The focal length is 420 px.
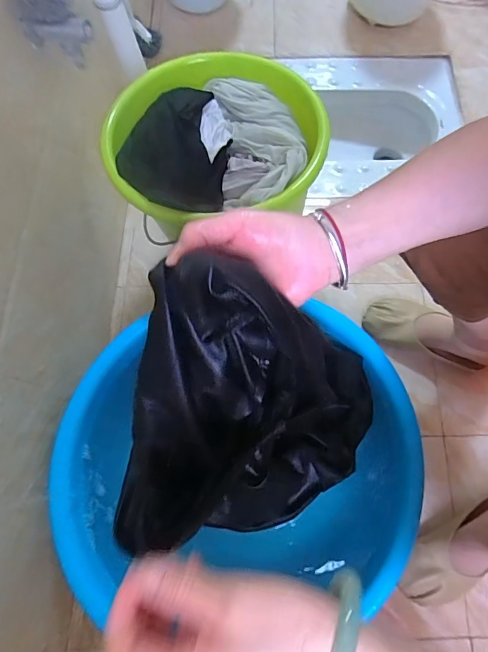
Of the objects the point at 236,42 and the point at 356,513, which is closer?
the point at 356,513

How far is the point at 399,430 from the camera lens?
0.578m

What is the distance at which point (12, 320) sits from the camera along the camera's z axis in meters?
0.554

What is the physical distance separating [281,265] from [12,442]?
45.3 cm

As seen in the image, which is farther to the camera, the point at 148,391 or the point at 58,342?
the point at 58,342

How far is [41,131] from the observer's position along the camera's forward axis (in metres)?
0.628

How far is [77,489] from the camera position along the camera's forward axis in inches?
23.91

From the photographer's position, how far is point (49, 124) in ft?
2.090

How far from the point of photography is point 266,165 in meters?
0.584

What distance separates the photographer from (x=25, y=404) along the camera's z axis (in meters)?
0.595

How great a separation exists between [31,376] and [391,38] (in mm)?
1105

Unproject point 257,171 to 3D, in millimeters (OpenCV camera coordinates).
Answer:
(24, -218, 577)

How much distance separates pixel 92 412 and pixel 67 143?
41.6cm

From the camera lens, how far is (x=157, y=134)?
57.1 centimetres

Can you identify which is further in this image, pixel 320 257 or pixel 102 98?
pixel 102 98

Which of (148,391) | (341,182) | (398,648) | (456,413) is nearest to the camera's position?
(398,648)

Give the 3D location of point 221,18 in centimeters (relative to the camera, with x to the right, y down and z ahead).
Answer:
(-4.9, -80.6, 107.6)

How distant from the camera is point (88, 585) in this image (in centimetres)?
54.9

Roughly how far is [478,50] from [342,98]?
0.377m

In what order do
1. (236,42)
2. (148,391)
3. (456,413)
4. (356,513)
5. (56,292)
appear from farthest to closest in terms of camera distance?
(236,42) > (456,413) > (56,292) > (356,513) > (148,391)

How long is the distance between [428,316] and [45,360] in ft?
2.074

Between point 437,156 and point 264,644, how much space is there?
361 mm

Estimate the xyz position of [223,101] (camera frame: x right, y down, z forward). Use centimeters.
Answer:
(-2.6, -34.7, 63.7)
